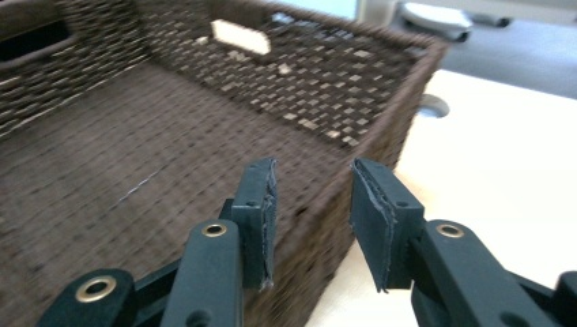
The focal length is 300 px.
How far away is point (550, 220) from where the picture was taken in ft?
0.77

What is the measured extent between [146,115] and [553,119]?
44.6 centimetres

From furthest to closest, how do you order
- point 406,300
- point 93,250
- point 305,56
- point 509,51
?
point 509,51, point 305,56, point 93,250, point 406,300

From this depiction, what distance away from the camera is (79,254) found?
0.719 feet

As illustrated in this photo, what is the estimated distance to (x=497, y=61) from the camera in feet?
4.85

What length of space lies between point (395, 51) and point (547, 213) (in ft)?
0.60

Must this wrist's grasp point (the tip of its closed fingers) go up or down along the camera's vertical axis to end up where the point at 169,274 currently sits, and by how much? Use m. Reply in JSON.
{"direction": "down", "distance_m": 0.018}

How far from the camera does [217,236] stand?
6.6 centimetres

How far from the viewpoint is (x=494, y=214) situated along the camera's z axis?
0.24 meters

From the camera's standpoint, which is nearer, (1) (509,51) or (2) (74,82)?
(2) (74,82)

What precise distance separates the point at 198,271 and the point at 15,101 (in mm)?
384

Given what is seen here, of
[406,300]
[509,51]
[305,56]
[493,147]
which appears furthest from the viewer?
[509,51]

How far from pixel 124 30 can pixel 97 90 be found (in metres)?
0.08

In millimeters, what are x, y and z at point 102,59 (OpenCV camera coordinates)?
(-229, -129, 364)

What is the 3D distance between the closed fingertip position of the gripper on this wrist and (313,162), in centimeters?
16.5

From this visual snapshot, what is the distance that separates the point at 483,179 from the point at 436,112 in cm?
10.2

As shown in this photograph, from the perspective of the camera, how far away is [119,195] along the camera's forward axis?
0.821 feet

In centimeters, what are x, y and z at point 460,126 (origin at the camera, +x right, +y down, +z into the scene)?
(18.6, -4.0, 31.7)

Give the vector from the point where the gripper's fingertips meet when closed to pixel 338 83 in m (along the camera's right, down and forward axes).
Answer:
(0.035, -0.075, 0.144)

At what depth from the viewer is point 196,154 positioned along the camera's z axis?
288mm

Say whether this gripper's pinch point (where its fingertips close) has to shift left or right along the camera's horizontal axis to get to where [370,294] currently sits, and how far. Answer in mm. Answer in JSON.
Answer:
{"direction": "right", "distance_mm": 48}

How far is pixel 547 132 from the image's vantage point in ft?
0.99

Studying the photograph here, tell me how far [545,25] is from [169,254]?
2.35m

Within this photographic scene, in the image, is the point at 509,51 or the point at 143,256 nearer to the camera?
the point at 143,256

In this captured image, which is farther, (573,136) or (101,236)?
(573,136)

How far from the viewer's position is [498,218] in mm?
239

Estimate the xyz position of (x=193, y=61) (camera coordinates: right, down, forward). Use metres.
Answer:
(-0.115, -0.123, 0.360)
